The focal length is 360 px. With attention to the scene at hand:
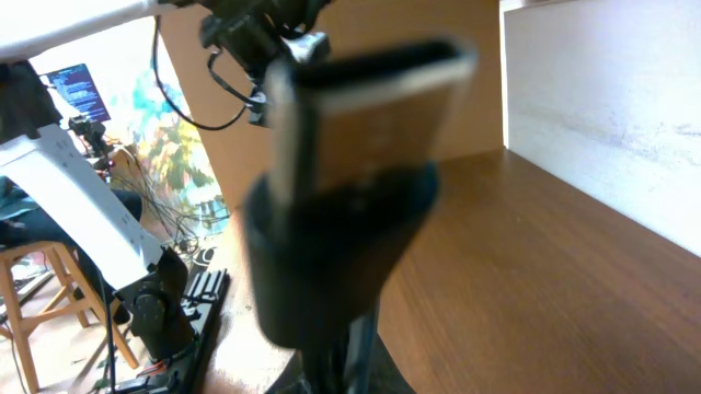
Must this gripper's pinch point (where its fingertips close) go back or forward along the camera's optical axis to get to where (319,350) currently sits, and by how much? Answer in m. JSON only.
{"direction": "back", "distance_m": 0.026}

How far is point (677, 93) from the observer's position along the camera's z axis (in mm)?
498

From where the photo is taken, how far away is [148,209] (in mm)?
2660

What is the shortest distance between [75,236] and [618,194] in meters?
0.842

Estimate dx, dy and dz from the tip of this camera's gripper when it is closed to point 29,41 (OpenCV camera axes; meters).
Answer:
(-0.290, -0.177, 0.226)

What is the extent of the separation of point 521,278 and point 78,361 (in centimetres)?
219.6

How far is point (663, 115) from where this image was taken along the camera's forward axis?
52.6 cm

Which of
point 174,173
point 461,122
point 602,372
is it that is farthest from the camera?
point 174,173

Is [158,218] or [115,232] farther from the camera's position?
[158,218]

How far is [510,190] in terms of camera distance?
79.6 cm

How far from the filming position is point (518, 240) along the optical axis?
2.065ft

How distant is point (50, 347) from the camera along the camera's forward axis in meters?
1.961

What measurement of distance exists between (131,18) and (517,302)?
573 millimetres

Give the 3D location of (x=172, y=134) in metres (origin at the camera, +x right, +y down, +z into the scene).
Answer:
(-1.258, -0.451, 2.548)

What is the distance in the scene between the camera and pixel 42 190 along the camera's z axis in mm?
373

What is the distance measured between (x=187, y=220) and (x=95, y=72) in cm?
117.3

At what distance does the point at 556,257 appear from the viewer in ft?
1.866

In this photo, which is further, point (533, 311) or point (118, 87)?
point (118, 87)

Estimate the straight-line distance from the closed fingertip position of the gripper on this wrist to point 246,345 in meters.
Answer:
0.497

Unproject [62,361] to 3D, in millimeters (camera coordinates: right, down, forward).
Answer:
(-1476, 857, 1828)

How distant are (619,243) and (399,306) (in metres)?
0.373

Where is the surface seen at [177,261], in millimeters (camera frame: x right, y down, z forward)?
(-233, 89, 488)

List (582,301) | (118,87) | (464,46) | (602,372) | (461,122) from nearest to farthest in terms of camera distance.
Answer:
(602,372), (582,301), (464,46), (461,122), (118,87)

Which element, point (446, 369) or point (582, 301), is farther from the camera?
point (582, 301)

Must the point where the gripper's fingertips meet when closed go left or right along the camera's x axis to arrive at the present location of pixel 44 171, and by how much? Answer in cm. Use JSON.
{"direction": "left", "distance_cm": 31.3}

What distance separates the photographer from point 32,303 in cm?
216.9

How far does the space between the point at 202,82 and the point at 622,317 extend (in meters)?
0.946
